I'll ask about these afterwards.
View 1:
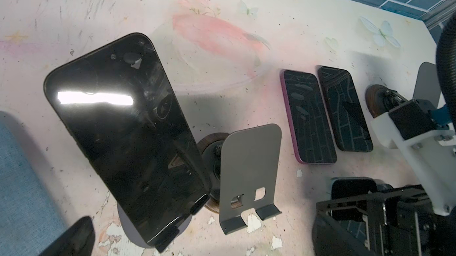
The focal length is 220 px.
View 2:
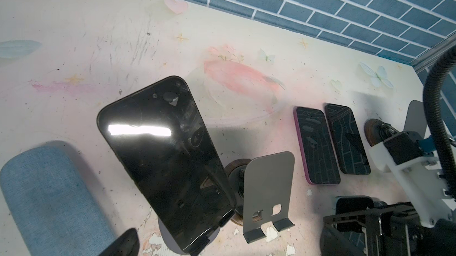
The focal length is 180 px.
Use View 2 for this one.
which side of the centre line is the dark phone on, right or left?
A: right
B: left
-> B: left
